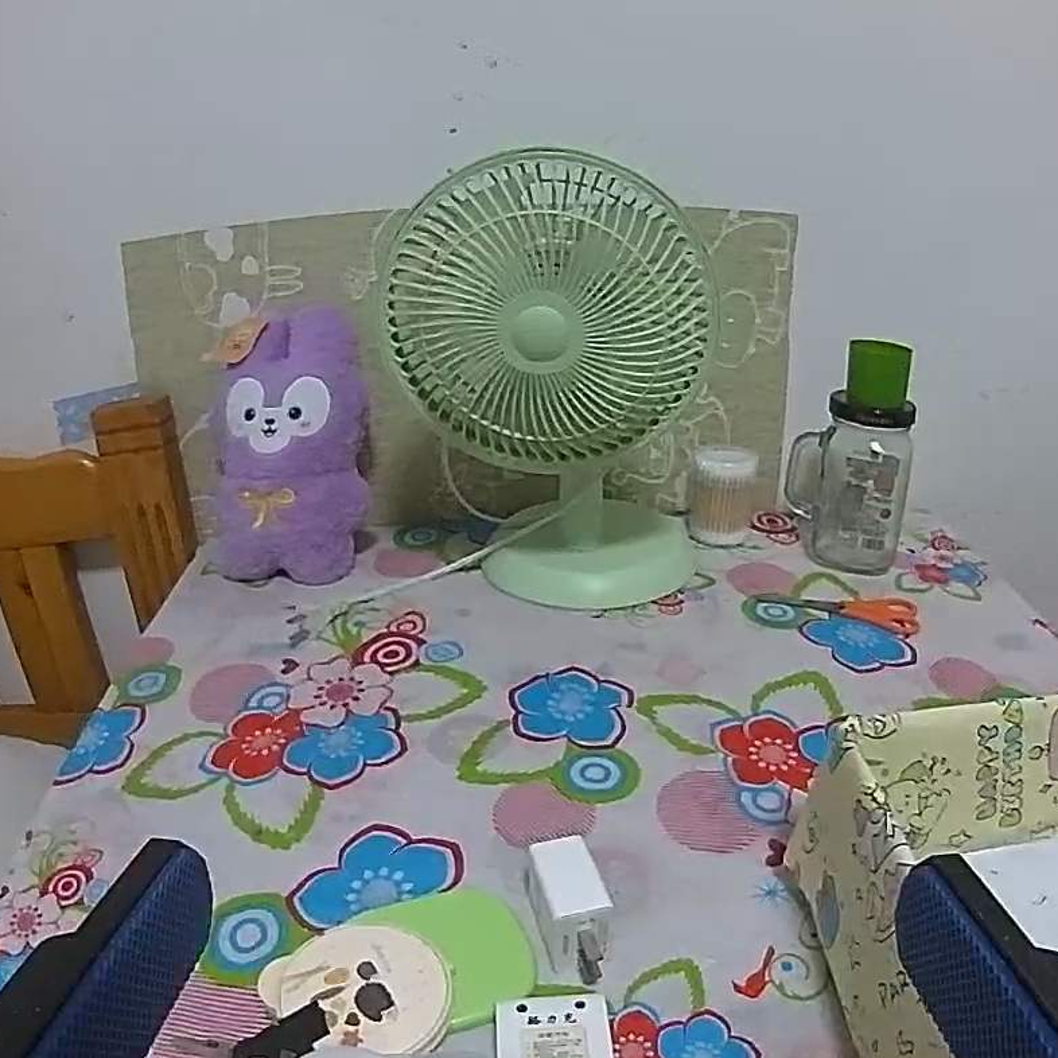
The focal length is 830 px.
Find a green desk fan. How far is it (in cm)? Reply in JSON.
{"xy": [553, 368], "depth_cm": 48.6}
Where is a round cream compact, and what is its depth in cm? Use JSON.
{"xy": [370, 990], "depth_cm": 30.6}
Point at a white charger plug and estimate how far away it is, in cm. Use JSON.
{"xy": [570, 890], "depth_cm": 33.0}
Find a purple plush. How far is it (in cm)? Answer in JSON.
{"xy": [287, 451], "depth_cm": 61.4}
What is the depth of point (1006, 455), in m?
0.775
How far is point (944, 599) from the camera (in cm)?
61.6
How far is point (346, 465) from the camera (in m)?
0.645
